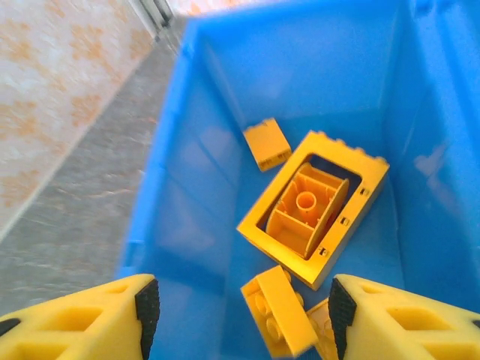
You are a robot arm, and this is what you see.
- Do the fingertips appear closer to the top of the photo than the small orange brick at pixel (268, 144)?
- No.
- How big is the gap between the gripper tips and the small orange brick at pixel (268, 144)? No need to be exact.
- 7 in from the fingertips.
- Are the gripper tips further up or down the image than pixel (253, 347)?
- The gripper tips are further up in the image.
